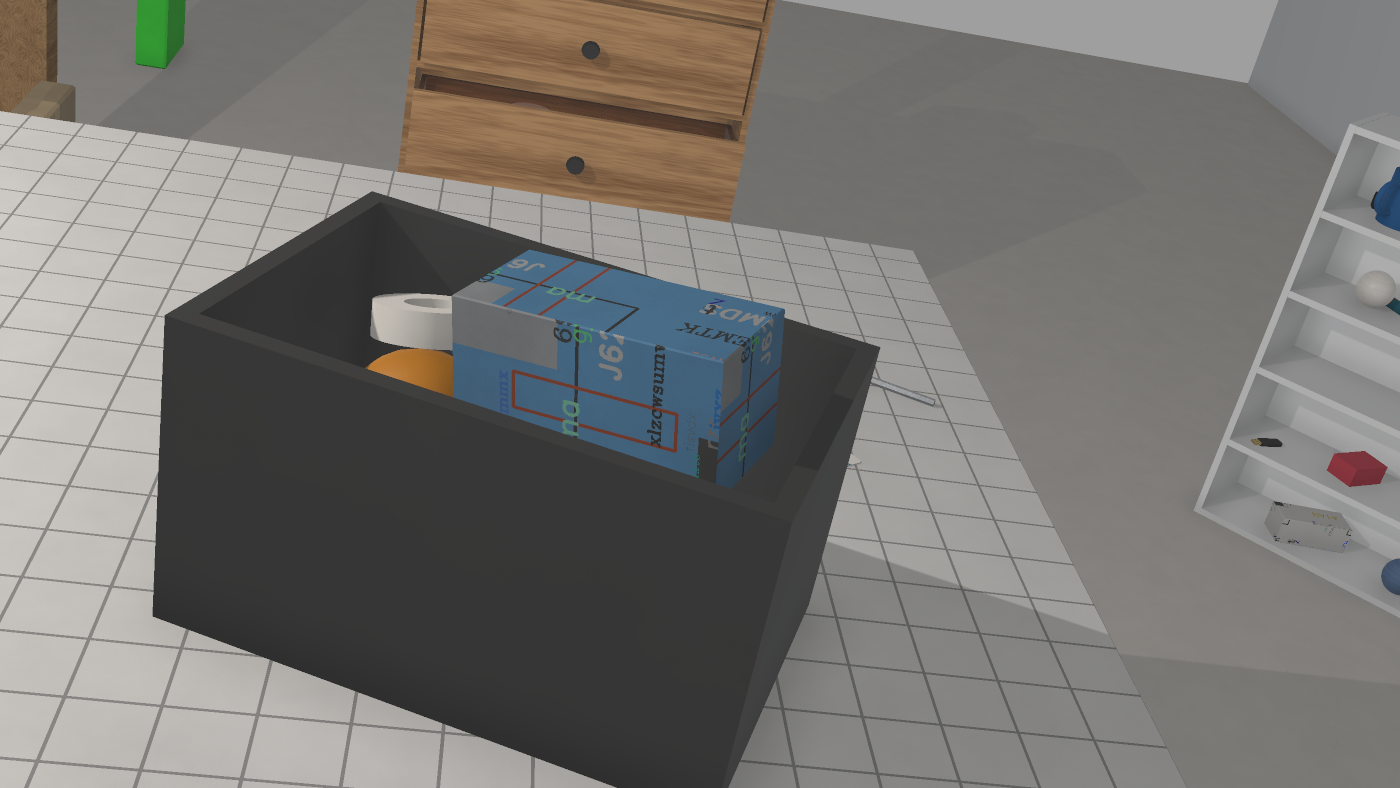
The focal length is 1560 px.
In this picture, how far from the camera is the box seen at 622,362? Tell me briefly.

The box seen at 622,362 appears at a camera distance of 706 mm.

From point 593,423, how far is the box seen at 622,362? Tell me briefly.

As the crow flies, point 593,423 to the box seen at 622,362 is 38 mm.

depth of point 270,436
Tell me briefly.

The distance from the camera to point 270,436 is 717 mm.

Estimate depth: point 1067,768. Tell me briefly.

The estimated depth of point 1067,768 from the camera is 821 mm.

